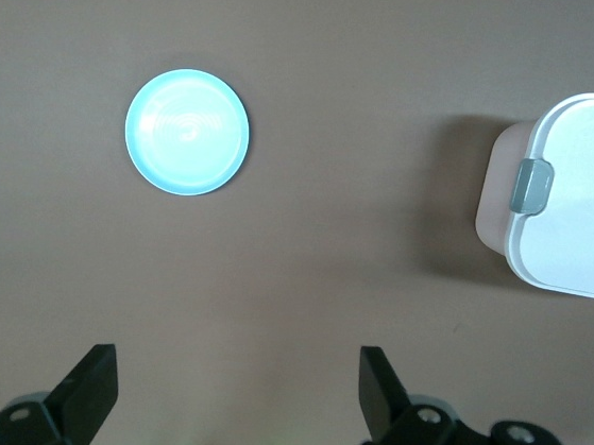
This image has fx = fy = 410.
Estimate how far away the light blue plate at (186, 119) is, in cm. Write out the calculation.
Physical size ≈ 18.4 cm
Edge pixels: (187, 69), (187, 194)
Size in the image = 194 − 69 = 125 px
Depth = focal length × physical size ÷ size in the image = 410 × 18.4 ÷ 125 = 60.4 cm
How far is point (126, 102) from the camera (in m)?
0.622
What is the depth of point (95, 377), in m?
0.131
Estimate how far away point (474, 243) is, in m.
0.648
